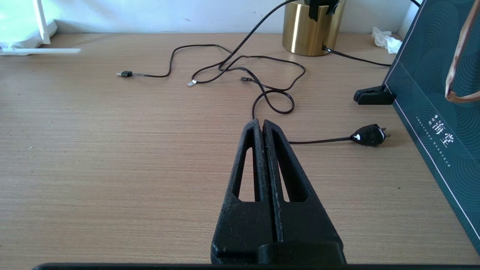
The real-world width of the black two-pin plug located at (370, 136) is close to 3.0 centimeters.
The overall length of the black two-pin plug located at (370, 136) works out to 4.5 centimeters.
